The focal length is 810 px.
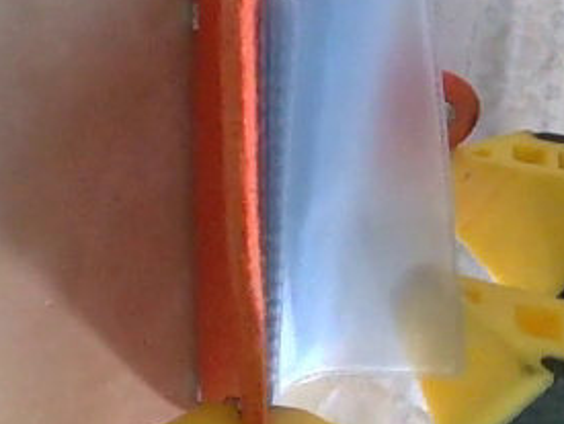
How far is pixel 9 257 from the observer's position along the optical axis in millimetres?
116

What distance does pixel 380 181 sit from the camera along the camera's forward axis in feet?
0.57

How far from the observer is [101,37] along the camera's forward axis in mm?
123

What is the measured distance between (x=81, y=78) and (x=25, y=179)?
0.02 meters

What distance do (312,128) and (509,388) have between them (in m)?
0.07

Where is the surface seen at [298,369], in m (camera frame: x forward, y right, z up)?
(0.172, 0.003, -0.033)

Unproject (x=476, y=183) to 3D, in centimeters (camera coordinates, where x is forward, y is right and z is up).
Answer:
(23.3, 5.5, 0.8)

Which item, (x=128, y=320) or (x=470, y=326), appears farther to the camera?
(x=470, y=326)

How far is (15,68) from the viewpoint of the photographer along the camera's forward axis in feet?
0.36

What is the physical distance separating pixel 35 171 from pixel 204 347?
6.3 centimetres

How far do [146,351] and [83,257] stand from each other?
0.096 ft

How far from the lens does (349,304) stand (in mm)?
173

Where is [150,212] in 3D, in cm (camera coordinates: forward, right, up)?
(14.4, -2.4, 0.0)

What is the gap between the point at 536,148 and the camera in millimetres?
241

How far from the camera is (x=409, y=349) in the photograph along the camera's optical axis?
17.4cm

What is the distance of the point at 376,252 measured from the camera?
17.4 cm

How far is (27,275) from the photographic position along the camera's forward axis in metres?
0.12

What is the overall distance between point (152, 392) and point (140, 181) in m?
0.04
